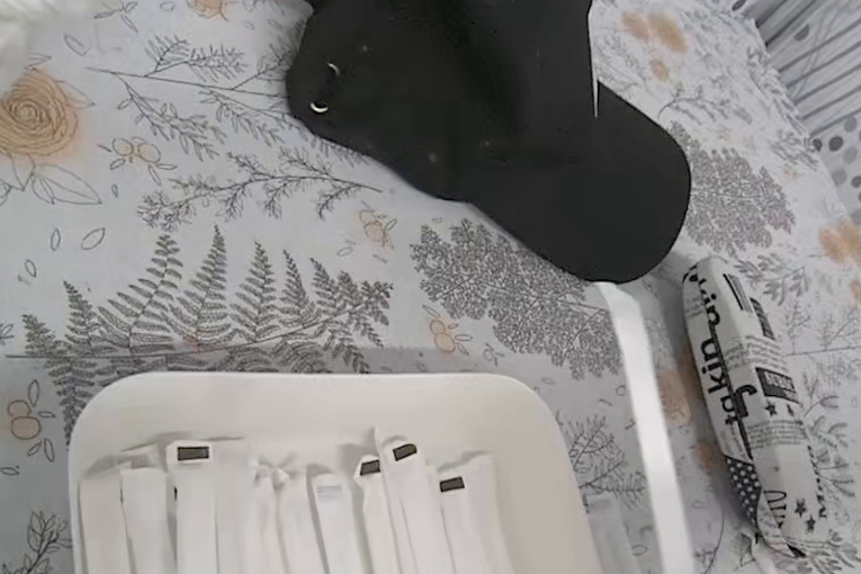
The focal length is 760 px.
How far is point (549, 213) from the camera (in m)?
0.402
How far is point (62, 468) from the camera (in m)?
0.249
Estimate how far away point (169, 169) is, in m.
0.315
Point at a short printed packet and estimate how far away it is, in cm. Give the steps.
Position in the image: (752, 409)
Edge pixels: (711, 419), (797, 391)
Apparent size = sqrt((797 - 711)^2 + (419 - 391)^2) = 90 px
True size ≈ 4.9 cm
Depth = focal length * true size / apparent size = 760 * 4.9 / 90 = 41.4 cm
